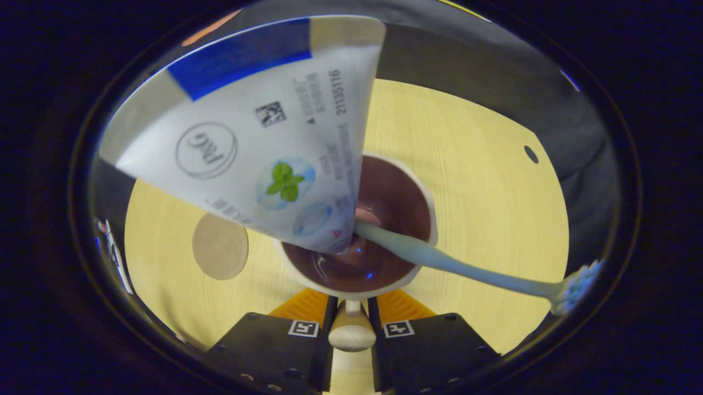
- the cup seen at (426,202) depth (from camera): 95 millimetres
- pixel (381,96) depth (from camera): 236 millimetres
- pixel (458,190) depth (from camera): 181 millimetres
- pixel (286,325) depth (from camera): 61 millimetres
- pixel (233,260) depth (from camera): 147 millimetres
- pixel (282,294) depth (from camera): 140 millimetres
